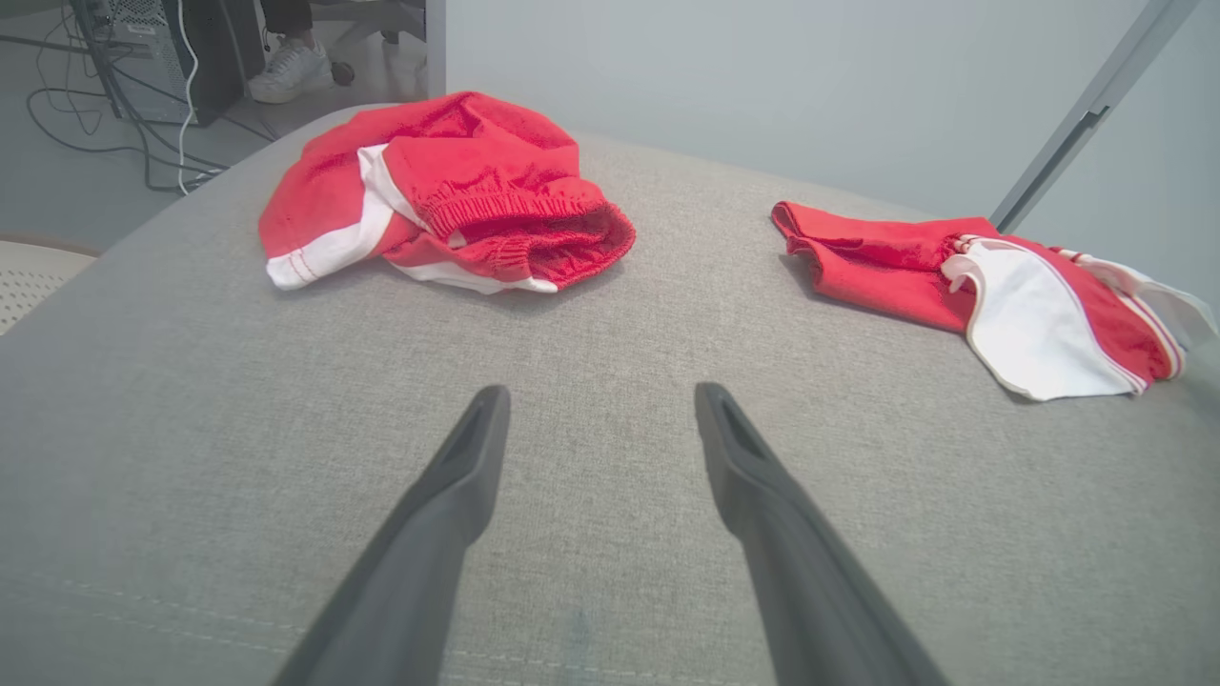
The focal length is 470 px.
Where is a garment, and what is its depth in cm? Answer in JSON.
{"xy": [438, 184], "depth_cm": 23.7}
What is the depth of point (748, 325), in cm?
26.2
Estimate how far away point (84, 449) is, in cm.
16.2
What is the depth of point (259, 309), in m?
0.212
